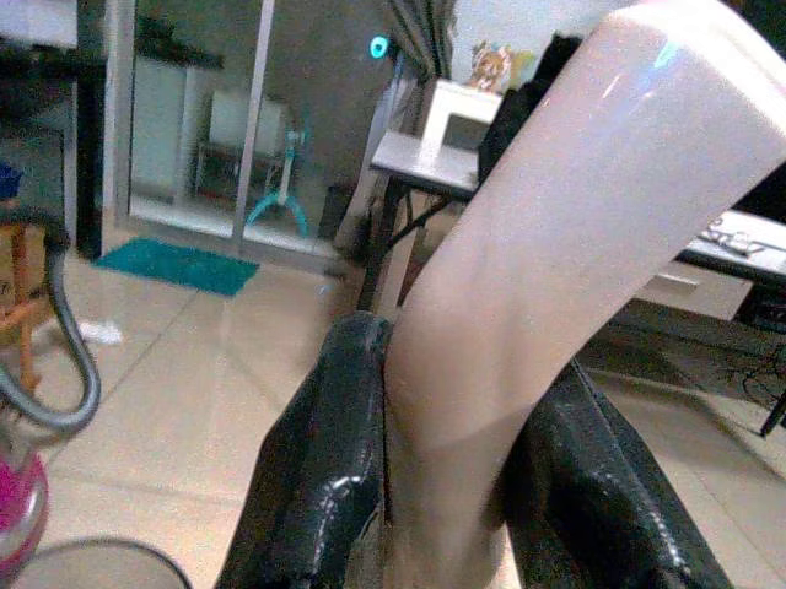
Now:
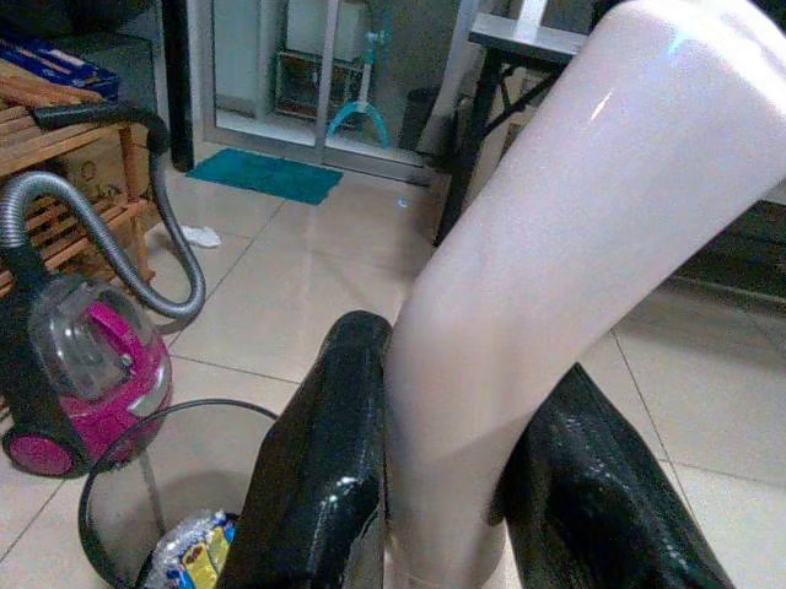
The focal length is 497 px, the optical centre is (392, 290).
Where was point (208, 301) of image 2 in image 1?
[101, 406]
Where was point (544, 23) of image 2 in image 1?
[447, 143]
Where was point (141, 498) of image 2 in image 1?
out of view
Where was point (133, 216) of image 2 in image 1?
[17, 323]
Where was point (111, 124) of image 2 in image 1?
[3, 227]
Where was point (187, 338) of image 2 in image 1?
[71, 452]
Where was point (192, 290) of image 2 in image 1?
[84, 394]
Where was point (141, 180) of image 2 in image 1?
[34, 280]
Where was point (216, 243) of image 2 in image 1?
[118, 339]
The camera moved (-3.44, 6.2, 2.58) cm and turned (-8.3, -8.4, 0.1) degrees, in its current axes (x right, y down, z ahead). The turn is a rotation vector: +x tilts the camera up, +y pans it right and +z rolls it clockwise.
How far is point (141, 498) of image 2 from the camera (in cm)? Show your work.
In image 1: out of view, so can't triangulate
Estimated depth ~ 62.7 cm
